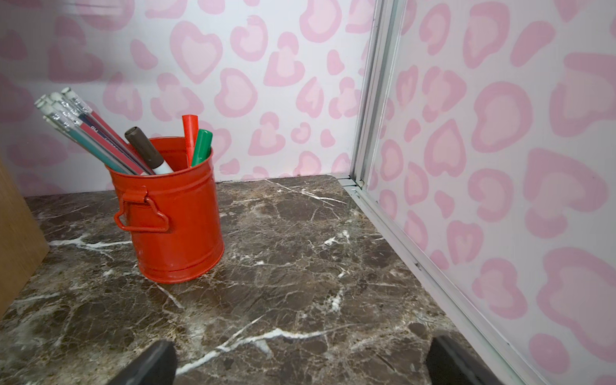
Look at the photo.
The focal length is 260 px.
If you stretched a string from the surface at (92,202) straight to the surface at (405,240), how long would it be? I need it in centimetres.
48.5 centimetres.
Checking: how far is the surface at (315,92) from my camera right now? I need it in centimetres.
47.8 centimetres.
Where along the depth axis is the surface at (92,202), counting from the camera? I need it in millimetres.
372 millimetres.
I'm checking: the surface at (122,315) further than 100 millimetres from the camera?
Yep.
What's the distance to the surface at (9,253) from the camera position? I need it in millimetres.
230 millimetres.
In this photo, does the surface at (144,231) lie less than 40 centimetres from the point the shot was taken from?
Yep.
